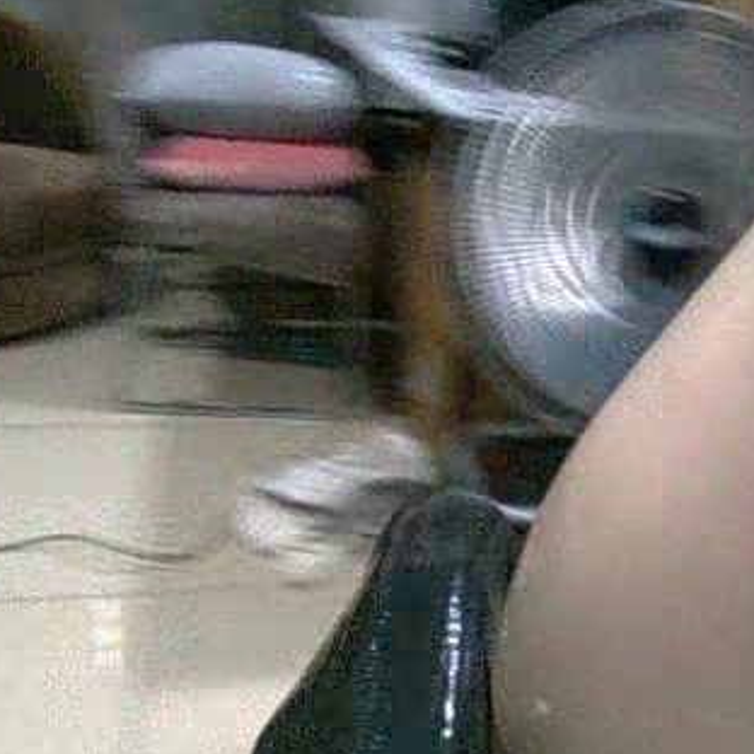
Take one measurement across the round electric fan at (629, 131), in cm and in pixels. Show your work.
Real size ~ 37.7 cm
Endpoints: (466, 328), (727, 13)
Apparent size = sqrt((727 - 466)**2 + (328 - 13)**2) = 409 px
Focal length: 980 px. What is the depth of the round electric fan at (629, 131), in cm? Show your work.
Depth = focal length * real size / apparent size = 980 * 37.7 / 409 = 90.3 cm
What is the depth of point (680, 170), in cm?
91.8
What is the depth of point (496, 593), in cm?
6.9
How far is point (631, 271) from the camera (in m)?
0.920
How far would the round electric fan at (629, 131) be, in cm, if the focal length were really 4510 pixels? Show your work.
Depth = focal length * real size / apparent size = 4510 * 37.7 / 409 = 415.7 cm
